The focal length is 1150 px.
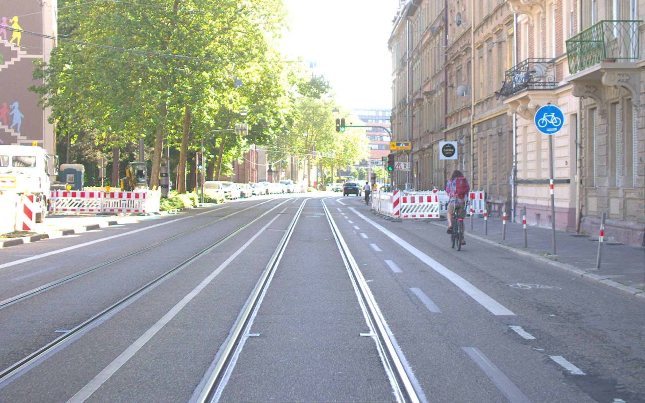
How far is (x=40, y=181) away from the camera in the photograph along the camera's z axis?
3242cm

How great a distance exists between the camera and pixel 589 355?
34.9ft

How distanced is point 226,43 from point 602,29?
2635 cm

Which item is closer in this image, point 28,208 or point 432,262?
point 432,262

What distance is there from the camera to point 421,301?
49.0 ft

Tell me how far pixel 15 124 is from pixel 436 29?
102 ft

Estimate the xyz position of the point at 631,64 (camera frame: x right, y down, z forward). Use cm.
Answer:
(693, -294, 2561)

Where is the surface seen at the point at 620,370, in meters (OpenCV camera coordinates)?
(2.54, 1.46, 9.73)

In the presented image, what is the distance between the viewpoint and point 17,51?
5723 centimetres

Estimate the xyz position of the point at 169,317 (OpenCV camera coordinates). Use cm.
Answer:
(-169, 134, 1290)

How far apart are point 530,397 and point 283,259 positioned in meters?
14.6

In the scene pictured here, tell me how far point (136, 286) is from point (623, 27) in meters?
16.8

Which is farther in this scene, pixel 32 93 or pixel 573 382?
pixel 32 93

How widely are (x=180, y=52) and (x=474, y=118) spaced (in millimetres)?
15198

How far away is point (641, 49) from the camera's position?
89.2 ft

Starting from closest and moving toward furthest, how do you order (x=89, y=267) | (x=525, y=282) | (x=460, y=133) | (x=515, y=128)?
(x=525, y=282), (x=89, y=267), (x=515, y=128), (x=460, y=133)

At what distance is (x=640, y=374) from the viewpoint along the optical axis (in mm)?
9511

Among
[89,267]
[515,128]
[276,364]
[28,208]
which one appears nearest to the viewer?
[276,364]

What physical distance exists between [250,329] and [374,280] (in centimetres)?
624

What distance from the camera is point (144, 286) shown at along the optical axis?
54.7 feet

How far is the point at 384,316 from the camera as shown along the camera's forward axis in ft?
44.2

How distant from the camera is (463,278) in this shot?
1853 cm

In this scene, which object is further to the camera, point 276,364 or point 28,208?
point 28,208
